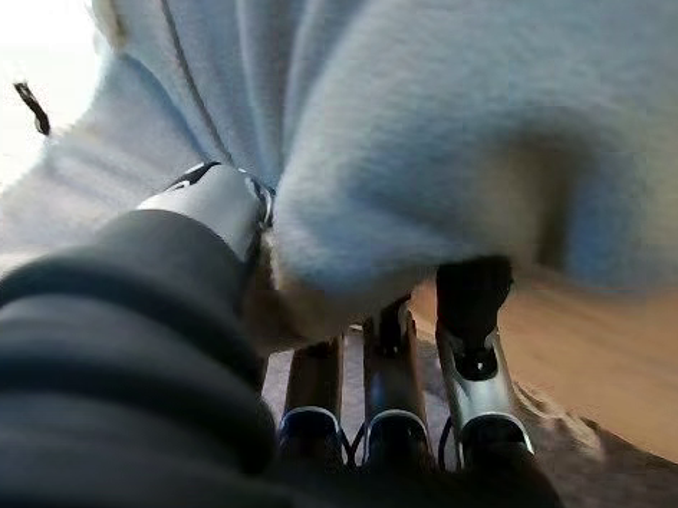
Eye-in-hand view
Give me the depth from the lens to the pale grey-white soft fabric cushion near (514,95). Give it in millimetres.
I'd say 69 millimetres.
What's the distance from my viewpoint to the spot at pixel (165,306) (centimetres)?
The depth is 5.6 centimetres.
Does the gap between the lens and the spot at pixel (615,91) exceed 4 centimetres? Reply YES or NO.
YES
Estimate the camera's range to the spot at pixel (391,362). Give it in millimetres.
About 116 millimetres from the camera.
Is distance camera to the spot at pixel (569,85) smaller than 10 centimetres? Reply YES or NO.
YES
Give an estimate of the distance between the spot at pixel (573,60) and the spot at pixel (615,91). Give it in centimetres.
I'd say 0.8 centimetres.
